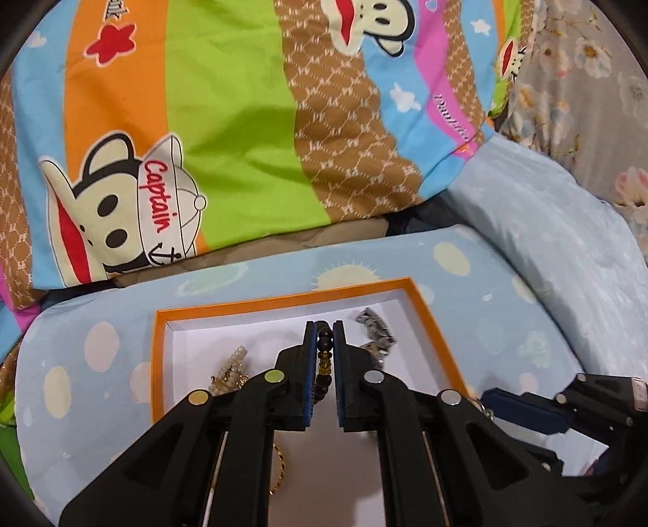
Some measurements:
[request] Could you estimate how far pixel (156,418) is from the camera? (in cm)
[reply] approx. 10.6 cm
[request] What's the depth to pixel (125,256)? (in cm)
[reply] approx. 20.3 cm
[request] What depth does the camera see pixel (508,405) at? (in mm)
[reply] approx. 86 mm
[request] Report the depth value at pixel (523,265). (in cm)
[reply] approx. 25.1 cm
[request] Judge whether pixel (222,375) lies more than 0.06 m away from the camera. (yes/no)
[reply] yes
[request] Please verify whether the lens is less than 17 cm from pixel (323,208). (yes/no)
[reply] no
